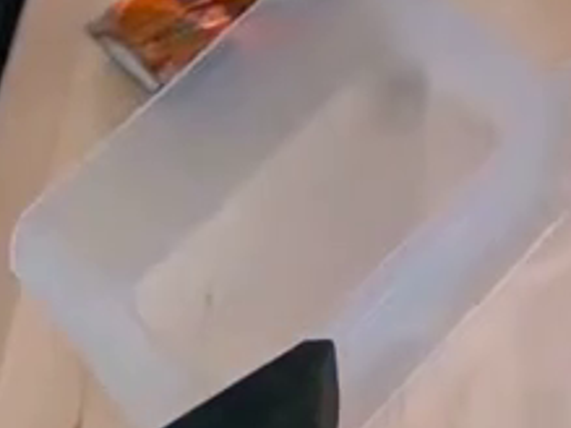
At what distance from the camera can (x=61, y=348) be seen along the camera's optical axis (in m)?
0.402

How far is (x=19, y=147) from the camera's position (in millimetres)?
463

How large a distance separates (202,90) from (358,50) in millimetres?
74

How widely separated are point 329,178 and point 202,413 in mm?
301

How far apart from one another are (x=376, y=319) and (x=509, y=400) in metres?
0.062

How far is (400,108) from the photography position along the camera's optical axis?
1.259ft

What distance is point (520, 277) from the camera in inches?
13.00

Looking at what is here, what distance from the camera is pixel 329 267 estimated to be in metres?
0.365

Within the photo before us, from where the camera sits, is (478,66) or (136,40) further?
(136,40)

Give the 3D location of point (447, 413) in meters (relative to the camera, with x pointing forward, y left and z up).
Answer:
(0.320, -0.062, -0.077)

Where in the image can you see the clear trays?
[421,259]

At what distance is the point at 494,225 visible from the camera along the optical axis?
34.2cm

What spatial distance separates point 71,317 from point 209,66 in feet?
0.379

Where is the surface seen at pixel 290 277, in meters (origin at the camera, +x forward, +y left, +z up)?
(0.370, -0.004, -0.027)

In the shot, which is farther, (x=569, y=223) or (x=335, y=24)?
(x=335, y=24)

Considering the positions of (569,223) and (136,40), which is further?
(136,40)

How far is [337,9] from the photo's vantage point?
0.377m

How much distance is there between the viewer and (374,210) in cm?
36.8
